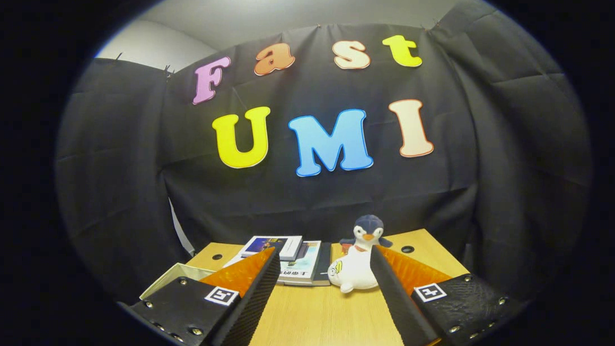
Please tell me the depth of the spot at pixel <295, 86> as seen from the camera. Round it. Answer: Looks like 32 inches.
Give me the direct distance from the spot at pixel <257, 100> to the spot at pixel <291, 102>. Round it. Answer: roughly 7 inches
what depth is the spot at pixel <369, 164> at
Round it. Answer: The spot at pixel <369, 164> sits about 31 inches away.
